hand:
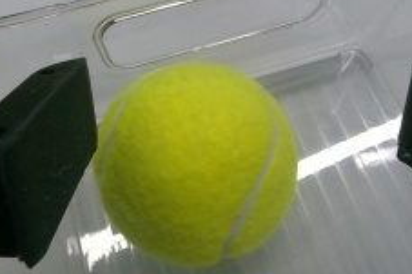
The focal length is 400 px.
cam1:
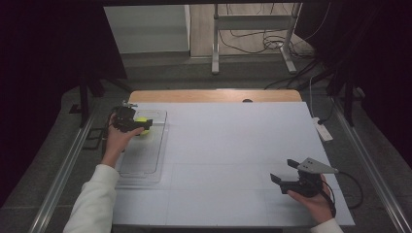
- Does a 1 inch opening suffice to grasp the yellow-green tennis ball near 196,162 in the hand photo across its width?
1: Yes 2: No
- 2
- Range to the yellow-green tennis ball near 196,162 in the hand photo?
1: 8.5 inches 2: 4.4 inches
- 2
